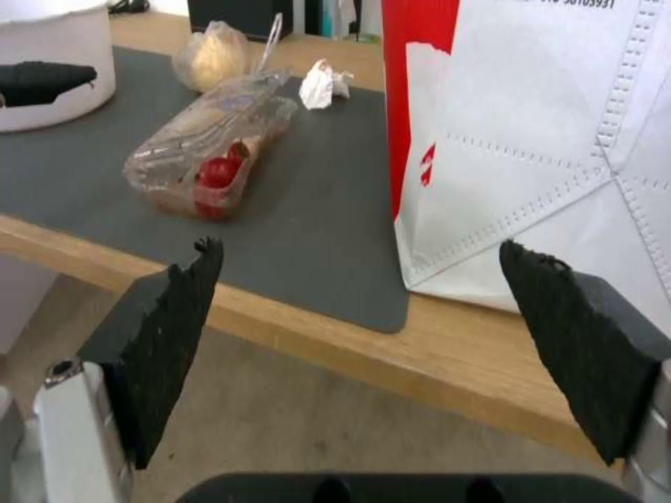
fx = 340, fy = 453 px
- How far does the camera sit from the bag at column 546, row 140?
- Maybe 20 centimeters.
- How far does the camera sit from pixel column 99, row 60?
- Maybe 44 centimeters.
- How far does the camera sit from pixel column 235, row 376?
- Maybe 109 centimeters.
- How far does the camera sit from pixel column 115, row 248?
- Maybe 29 centimeters.
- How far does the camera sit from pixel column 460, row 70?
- Maybe 21 centimeters.
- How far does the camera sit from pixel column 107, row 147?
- Maybe 39 centimeters.
